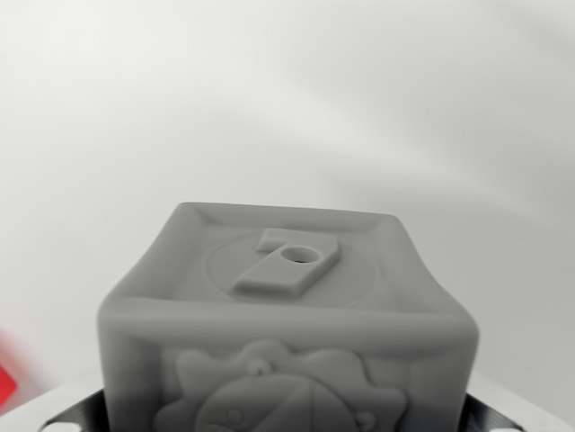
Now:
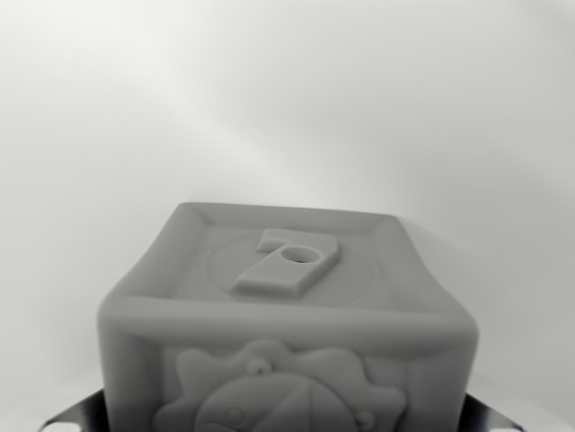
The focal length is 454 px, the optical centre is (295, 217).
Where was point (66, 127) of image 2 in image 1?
[203, 99]
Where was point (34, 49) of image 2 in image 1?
[184, 58]
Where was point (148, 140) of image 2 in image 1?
[249, 101]
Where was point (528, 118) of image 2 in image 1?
[463, 59]
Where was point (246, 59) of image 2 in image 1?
[299, 47]
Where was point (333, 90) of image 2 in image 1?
[350, 58]
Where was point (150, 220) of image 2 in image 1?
[253, 148]
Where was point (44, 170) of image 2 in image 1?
[192, 126]
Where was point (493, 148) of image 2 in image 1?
[445, 79]
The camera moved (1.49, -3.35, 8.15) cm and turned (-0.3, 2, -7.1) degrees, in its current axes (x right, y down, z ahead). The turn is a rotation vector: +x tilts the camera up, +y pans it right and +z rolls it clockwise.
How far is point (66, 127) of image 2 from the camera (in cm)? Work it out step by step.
In image 1: (203, 99)
Lens distortion: small
Corrected for the turn = (203, 99) rotated by (0.3, -2, 7.1) degrees = (202, 84)
Disparity in x = 202 − 66 = 136 px
Pixels from centre = 202 − 295 = -93 px
Depth = (focal length × move right − pixels from centre × move ahead) ÷ disparity = (454 × 1.49 − (-93) × 8.15) ÷ 136 = (676.46 − (-757.95)) ÷ 136 = 1434.41 ÷ 136 = 10.5 cm
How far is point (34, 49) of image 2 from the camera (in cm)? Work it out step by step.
In image 1: (184, 58)
Lens distortion: small
Corrected for the turn = (184, 58) rotated by (0.3, -2, 7.1) degrees = (188, 40)
Disparity in x = 188 − 34 = 154 px
Pixels from centre = 188 − 295 = -107 px
Depth = (focal length × move right − pixels from centre × move ahead) ÷ disparity = (454 × 1.49 − (-107) × 8.15) ÷ 154 = (676.46 − (-872.05)) ÷ 154 = 1548.51 ÷ 154 = 10.1 cm
